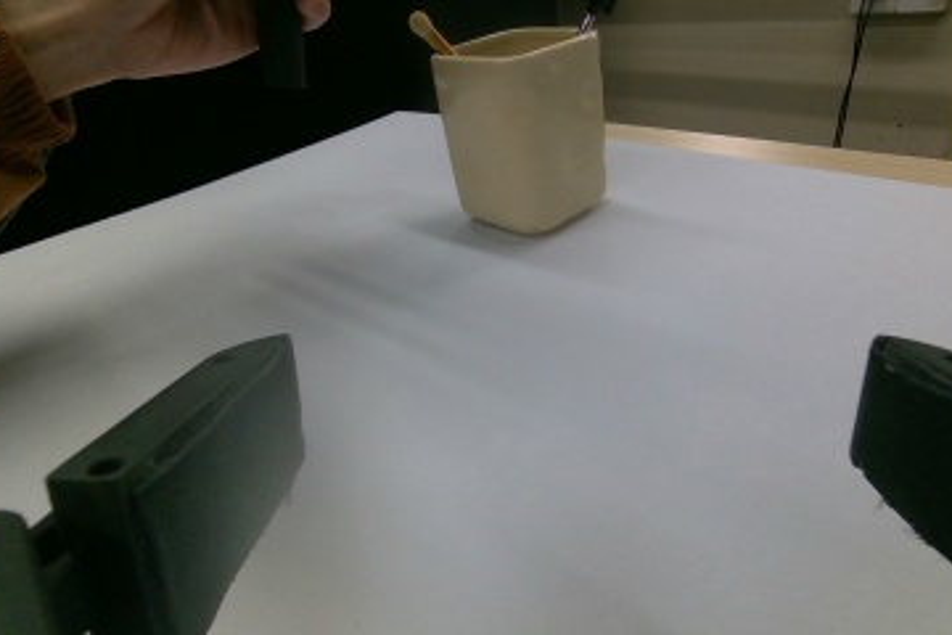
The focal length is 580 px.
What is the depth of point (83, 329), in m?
0.351
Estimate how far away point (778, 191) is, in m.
0.375
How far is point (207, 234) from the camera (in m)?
0.454
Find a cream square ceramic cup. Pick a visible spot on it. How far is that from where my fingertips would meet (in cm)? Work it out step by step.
Where the fingertips would meet: at (568, 360), depth ≈ 11.2 cm
Cream square ceramic cup: at (516, 85), depth ≈ 31.0 cm
Forward = object depth - fingertip depth = 31.0 - 11.2 = 19.8 cm
Right of the fingertips ≈ -1.2 cm
Down from the fingertips ≈ -13.4 cm
Straight-line distance = sqrt(forward^2 + right^2 + down^2) = sqrt(19.8^2 + (-1.2)^2 + (-13.4)^2) = 23.9 cm
